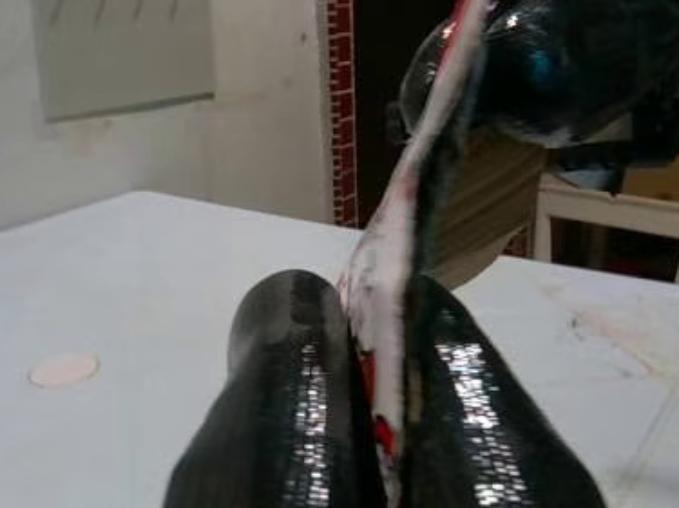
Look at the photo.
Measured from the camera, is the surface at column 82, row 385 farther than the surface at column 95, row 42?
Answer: no
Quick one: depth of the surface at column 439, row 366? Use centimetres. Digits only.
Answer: 6.9
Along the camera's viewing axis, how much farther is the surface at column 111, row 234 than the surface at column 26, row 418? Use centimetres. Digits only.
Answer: 40.1
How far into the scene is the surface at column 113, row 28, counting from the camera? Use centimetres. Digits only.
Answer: 94.1
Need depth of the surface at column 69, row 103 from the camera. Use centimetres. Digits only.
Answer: 91.2
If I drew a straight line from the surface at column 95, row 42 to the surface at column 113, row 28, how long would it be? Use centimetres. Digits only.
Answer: 3.4
